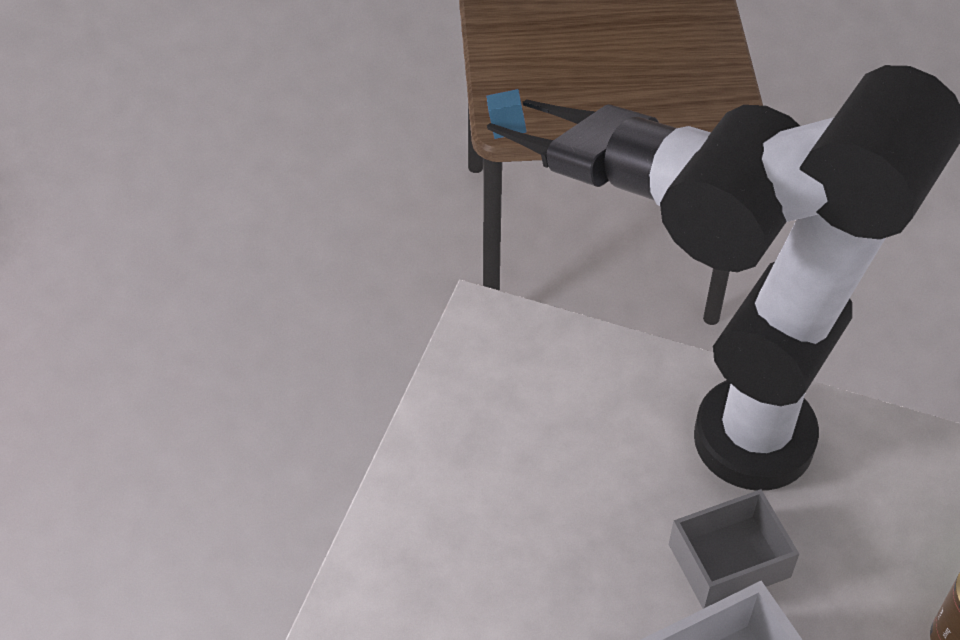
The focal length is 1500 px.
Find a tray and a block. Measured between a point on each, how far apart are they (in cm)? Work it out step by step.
Tray: pixel (732, 547), depth ≈ 153.8 cm
Block: pixel (506, 111), depth ≈ 145.5 cm
Gap in the image plane ≈ 49.4 cm
Depth gap = 153.8 − 145.5 = 8.3 cm
Straight-line distance = √(gap in the image plane² + depth gap²) = √(49.4² + 8.3²) = 50.1 cm
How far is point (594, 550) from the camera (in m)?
1.539
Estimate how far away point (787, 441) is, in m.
1.575
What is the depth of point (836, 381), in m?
2.498
